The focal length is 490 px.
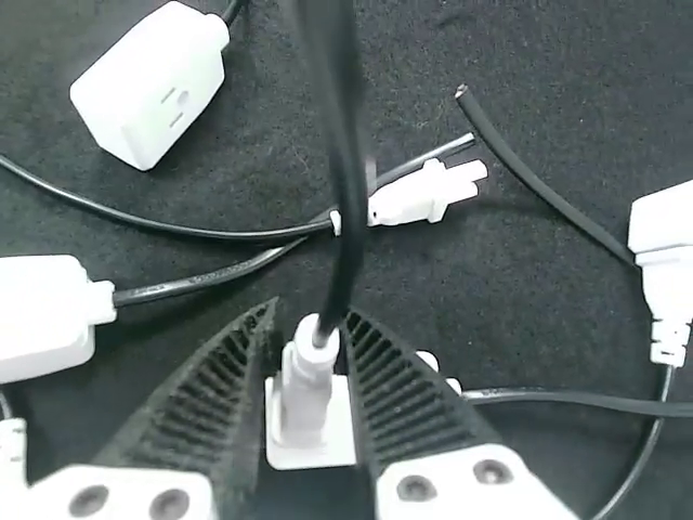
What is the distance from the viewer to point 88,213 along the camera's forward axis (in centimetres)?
15.6

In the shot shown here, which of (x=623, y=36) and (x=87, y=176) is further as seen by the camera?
(x=623, y=36)

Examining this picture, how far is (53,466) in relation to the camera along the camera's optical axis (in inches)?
5.25

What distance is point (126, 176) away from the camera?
16.2 centimetres

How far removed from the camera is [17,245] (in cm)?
15.0

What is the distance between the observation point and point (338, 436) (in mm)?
133

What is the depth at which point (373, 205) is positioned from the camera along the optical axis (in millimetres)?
160

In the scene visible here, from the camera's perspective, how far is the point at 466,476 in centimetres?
7.5

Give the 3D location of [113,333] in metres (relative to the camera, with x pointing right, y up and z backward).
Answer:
(-0.067, -0.024, -0.146)

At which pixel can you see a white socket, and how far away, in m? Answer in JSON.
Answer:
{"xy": [153, 81], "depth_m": 0.144}

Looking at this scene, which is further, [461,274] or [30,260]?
[461,274]

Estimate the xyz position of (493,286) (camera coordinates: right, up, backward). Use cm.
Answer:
(5.2, -1.2, -16.7)

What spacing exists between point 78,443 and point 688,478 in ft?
0.608

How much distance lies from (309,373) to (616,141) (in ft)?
0.521

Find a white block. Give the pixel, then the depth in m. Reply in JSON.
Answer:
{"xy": [38, 314], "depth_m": 0.127}

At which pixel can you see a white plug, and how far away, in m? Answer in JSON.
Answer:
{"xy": [309, 416], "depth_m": 0.122}

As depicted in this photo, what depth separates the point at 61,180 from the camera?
0.519 ft

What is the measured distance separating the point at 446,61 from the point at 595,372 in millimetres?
126

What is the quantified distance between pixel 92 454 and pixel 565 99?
0.205 meters

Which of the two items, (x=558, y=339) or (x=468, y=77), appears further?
(x=468, y=77)
